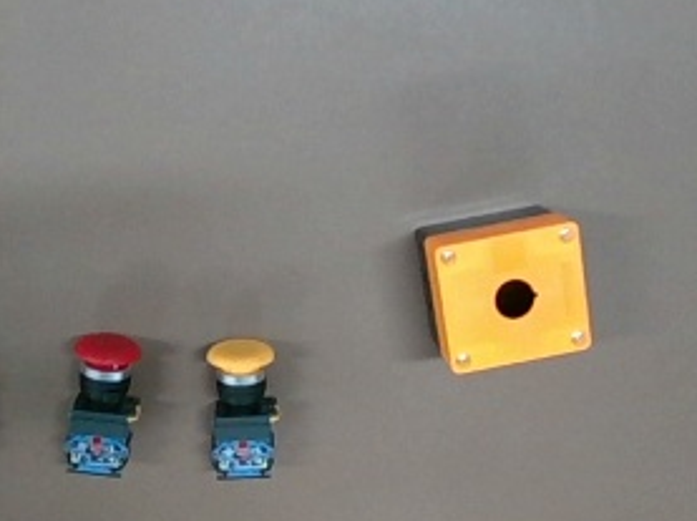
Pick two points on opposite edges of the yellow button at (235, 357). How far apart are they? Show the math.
Actual span ≈ 3.7 cm
Edge pixels: (207, 357), (273, 357)
Span in pixels = 273 - 207 = 66 px
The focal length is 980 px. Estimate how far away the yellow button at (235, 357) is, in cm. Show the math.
Distance = focal length · actual span / span in pixels = 980 · 3.7 / 66 = 54.9 cm
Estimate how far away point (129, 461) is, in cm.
59.1
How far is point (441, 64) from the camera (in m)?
0.543
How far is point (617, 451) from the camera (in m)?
0.607
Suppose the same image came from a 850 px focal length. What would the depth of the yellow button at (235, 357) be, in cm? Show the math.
Distance = focal length · actual span / span in pixels = 850 · 3.7 / 66 = 47.7 cm
